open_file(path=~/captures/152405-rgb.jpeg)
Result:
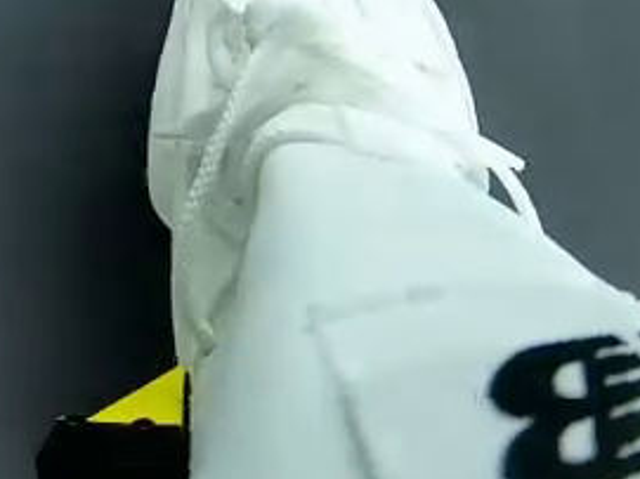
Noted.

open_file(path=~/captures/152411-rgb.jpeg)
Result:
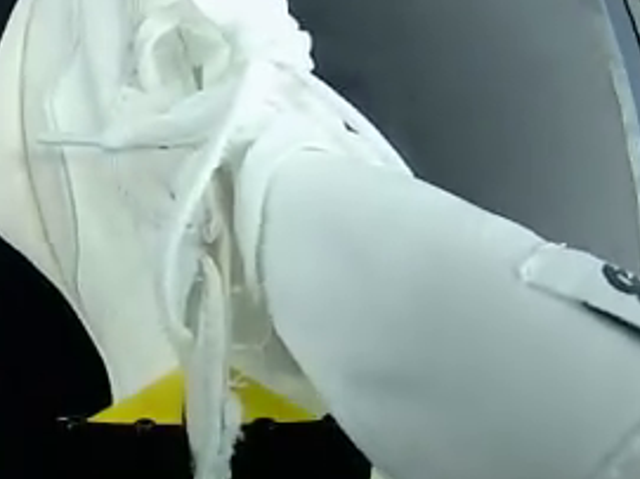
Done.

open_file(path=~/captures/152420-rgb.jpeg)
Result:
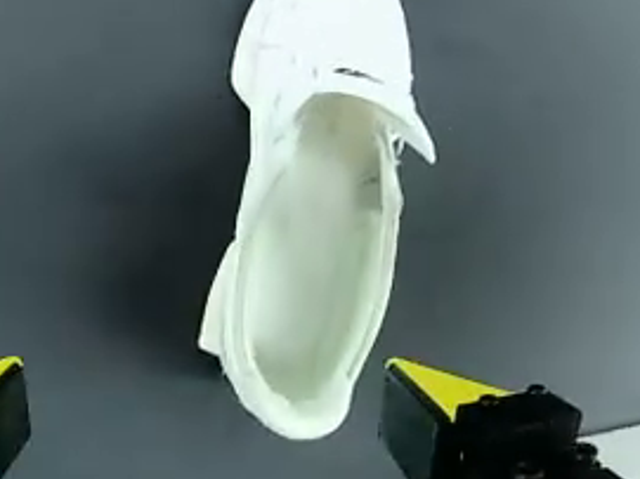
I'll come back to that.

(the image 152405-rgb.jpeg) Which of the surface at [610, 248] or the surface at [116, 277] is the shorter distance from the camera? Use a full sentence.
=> Depth-wise, of the surface at [610, 248] and the surface at [116, 277], the nearer is the surface at [116, 277].
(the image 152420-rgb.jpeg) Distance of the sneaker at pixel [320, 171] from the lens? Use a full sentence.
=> Along the camera's viewing axis, the sneaker at pixel [320, 171] is 247 millimeters out.
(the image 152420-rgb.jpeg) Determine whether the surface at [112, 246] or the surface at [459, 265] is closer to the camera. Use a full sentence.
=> Of the surface at [112, 246] and the surface at [459, 265], the lower depth value goes to the surface at [112, 246].
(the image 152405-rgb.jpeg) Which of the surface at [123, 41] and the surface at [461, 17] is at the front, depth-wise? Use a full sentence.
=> Looking at the surface at [123, 41] and the surface at [461, 17], what sits nearer the lens is the surface at [123, 41].
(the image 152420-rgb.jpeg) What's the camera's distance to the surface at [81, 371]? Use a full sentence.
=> From where the picture was taken, the surface at [81, 371] is about 299 millimeters away.
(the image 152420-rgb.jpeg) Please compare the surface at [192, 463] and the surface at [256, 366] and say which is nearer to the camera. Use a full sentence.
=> Looking at the surface at [192, 463] and the surface at [256, 366], the camera sits closer to the surface at [256, 366].
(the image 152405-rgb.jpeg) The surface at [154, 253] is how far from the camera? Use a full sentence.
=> The camera sees the surface at [154, 253] at a depth of 164 millimeters.
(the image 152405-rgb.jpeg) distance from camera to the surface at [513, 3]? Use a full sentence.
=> Measured from the camera, the surface at [513, 3] is 215 millimeters away.
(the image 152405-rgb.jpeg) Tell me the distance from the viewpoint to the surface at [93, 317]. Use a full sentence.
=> The surface at [93, 317] lies at roughly 158 millimeters from the camera.
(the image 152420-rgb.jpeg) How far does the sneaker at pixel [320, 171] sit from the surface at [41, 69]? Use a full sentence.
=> The distance of the surface at [41, 69] from the sneaker at pixel [320, 171] is about 200 millimeters.
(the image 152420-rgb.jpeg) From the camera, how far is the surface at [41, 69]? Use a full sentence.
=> The image puts the surface at [41, 69] at a depth of 278 millimeters.
